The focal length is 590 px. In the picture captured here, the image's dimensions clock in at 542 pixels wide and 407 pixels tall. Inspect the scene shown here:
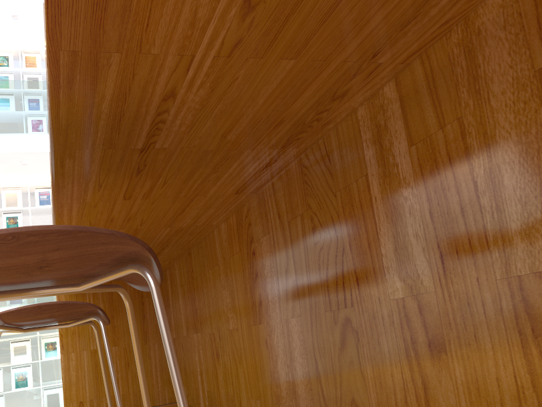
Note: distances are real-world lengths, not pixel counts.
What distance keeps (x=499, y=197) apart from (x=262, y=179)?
2.27 ft

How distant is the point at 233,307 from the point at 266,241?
0.36m

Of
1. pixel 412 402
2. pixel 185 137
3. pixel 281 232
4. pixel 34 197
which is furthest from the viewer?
pixel 34 197

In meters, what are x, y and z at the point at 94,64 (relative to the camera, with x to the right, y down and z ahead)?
(-0.20, -0.16, 0.68)

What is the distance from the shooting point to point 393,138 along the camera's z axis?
0.84m

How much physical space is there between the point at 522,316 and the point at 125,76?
0.53 metres

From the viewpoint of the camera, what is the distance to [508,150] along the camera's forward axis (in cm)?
63

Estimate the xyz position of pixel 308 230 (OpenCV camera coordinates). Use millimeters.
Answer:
(72, 52, 1137)

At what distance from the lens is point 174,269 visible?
2409 mm

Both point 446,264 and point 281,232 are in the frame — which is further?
point 281,232

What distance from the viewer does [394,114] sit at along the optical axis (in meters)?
0.83

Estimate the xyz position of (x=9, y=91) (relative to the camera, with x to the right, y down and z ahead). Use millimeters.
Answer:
(-3233, -1384, 7481)

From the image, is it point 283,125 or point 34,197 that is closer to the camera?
point 283,125

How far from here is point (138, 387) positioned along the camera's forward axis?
2.46 meters

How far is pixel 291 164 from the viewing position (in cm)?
119

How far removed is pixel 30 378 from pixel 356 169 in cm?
197

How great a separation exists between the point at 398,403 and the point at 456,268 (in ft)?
0.86

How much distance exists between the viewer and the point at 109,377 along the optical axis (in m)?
2.44

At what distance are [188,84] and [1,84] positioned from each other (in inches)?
298

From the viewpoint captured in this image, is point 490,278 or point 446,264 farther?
point 446,264

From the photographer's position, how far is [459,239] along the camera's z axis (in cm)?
71

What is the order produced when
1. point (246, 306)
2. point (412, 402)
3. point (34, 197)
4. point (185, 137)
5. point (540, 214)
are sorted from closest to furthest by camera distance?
1. point (540, 214)
2. point (412, 402)
3. point (185, 137)
4. point (246, 306)
5. point (34, 197)

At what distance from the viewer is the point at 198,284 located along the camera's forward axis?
2.03 meters
